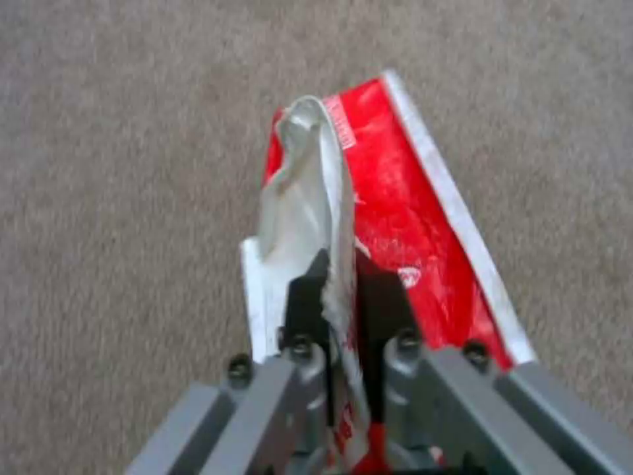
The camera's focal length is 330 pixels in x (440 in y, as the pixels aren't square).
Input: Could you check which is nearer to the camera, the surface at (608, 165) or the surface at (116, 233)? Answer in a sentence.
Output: It's the surface at (116, 233).
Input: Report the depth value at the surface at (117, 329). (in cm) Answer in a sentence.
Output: I'd say 13.9 cm.
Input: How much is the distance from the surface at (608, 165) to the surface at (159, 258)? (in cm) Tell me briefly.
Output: roughly 25.4 cm
